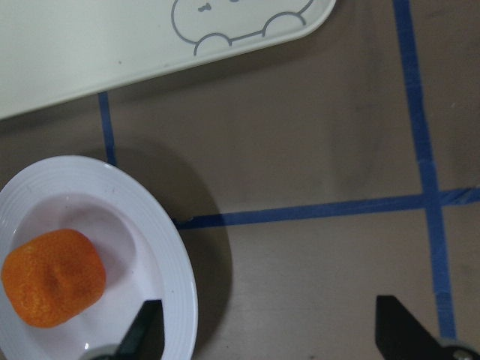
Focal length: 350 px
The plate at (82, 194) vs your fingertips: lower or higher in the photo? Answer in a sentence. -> The plate at (82, 194) is higher in the photo.
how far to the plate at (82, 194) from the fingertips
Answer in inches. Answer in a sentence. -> I'd put it at 7.6 inches.
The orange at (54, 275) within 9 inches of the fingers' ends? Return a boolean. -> True
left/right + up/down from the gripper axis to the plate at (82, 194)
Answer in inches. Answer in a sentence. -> It's 5.6 inches left and 1.3 inches up in the gripper's frame.
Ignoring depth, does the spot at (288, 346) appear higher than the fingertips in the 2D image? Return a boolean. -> False.
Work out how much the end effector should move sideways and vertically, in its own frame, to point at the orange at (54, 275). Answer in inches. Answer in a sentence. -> Shift 5.9 inches left and 0.9 inches down.
